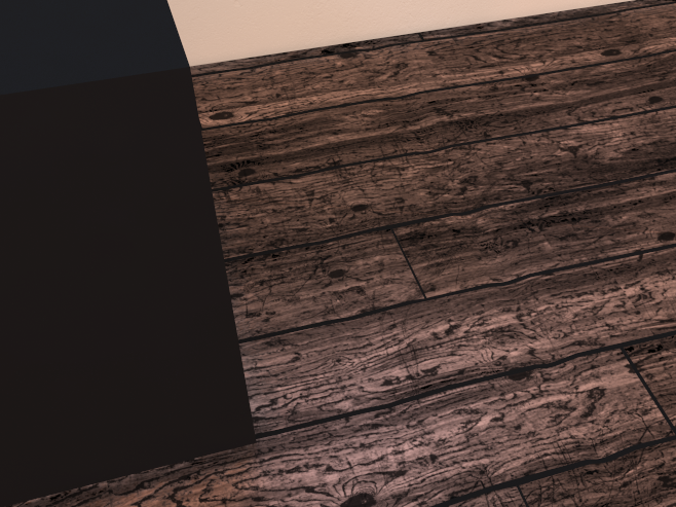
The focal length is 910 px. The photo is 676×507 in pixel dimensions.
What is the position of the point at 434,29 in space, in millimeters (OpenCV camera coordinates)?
(248, -579, 2339)

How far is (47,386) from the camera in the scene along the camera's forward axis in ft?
4.00

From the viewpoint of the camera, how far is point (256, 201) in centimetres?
190

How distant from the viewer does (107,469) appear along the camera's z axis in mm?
1452

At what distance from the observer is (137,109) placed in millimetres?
888

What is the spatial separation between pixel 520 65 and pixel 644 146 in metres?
0.39

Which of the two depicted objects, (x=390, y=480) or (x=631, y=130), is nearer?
(x=390, y=480)

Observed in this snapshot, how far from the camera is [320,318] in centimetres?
169

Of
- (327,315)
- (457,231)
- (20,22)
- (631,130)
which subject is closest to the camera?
(20,22)

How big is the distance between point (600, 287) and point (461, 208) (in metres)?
0.33

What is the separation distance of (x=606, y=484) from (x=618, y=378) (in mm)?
213

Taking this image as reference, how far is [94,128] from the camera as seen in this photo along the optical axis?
892 mm

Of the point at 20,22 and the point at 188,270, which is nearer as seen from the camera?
the point at 20,22

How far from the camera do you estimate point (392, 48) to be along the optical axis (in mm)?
2281

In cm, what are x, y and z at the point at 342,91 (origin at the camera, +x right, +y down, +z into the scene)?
(1, -38, 216)

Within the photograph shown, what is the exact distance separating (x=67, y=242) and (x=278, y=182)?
3.14ft

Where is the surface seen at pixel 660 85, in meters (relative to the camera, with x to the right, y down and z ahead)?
(0.79, -0.41, 2.18)

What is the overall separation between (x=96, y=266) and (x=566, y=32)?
5.44 feet

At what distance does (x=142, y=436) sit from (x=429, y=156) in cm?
92

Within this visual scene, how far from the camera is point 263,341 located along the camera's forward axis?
1.66 m

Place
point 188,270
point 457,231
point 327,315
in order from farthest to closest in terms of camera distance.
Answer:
point 457,231 → point 327,315 → point 188,270

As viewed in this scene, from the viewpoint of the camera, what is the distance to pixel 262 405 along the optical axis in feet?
5.15

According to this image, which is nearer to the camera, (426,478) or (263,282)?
(426,478)
